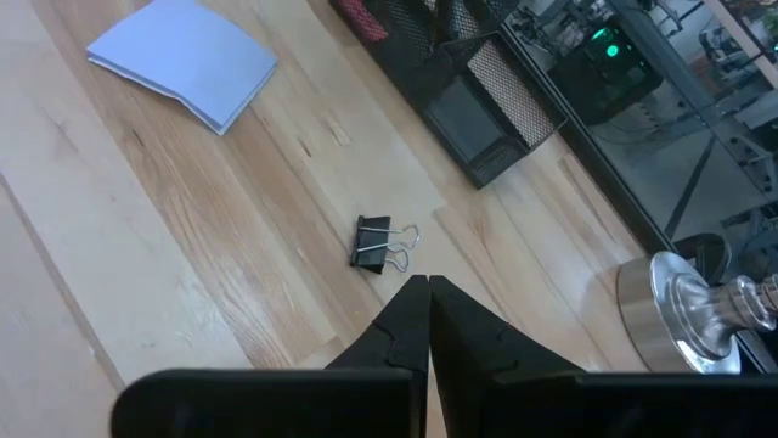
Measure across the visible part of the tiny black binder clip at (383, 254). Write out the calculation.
Actual span ≈ 3.0 cm
Edges: (380, 272), (389, 225)
Span in the image = sqrt((389 - 380)^2 + (272 - 225)^2) = 48 px
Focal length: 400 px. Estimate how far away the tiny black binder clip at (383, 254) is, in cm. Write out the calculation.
Depth = focal length * actual span / span in the image = 400 * 3.0 / 48 = 25.0 cm
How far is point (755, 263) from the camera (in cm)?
264.7
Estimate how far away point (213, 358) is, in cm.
17.4
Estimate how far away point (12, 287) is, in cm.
14.9
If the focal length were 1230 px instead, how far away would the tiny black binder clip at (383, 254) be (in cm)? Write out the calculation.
Depth = focal length * actual span / span in the image = 1230 * 3.0 / 48 = 76.9 cm
